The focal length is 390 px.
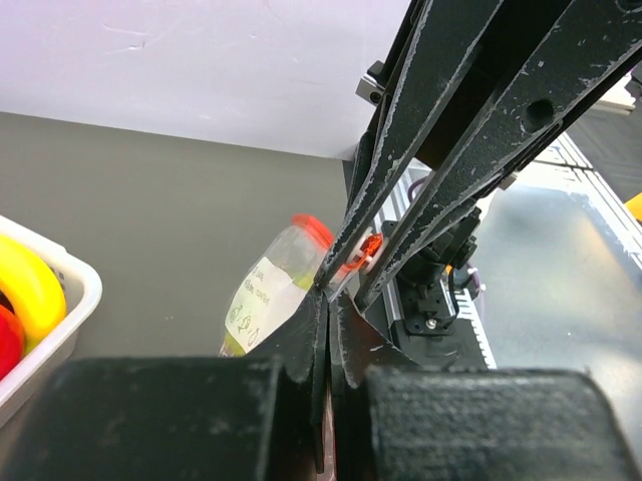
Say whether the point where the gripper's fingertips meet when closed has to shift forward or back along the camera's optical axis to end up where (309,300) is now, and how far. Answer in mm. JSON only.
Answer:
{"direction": "back", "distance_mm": 27}

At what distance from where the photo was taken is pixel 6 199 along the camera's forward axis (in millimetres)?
501

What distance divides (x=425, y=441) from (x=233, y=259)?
0.511 m

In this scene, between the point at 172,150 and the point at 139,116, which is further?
the point at 139,116

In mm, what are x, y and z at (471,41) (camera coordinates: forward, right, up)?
(109, 41, 56)

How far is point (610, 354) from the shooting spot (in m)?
0.567

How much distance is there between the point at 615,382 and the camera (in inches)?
21.11

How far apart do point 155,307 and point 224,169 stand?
0.873 ft

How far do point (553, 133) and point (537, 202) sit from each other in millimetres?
732

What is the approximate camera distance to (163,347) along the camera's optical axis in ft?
1.396

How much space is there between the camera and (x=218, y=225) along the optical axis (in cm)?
55.5

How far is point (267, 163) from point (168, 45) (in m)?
0.235

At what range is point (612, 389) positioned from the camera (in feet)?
1.730

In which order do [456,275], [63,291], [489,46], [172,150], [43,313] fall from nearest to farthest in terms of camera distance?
1. [489,46]
2. [43,313]
3. [63,291]
4. [456,275]
5. [172,150]

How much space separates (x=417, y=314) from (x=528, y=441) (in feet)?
1.664

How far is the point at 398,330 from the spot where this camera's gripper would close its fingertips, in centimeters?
38.1

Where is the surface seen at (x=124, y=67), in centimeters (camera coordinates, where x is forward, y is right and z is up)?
(62.2, -32.3, 27.8)

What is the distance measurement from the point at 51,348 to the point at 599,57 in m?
0.373

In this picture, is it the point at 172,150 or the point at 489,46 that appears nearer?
the point at 489,46

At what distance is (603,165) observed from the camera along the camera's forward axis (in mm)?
2377

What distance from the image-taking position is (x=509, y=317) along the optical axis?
0.568m

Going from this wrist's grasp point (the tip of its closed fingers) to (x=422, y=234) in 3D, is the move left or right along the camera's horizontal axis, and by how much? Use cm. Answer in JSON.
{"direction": "right", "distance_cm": 3.0}

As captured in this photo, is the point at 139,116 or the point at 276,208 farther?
the point at 139,116

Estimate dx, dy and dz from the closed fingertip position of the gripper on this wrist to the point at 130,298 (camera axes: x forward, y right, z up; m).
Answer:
(0.304, -0.228, -0.047)

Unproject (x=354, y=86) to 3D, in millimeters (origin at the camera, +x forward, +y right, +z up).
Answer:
(677, 49, 268)

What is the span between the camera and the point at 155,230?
0.523m

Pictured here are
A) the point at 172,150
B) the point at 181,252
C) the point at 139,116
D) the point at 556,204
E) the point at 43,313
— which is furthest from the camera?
the point at 556,204
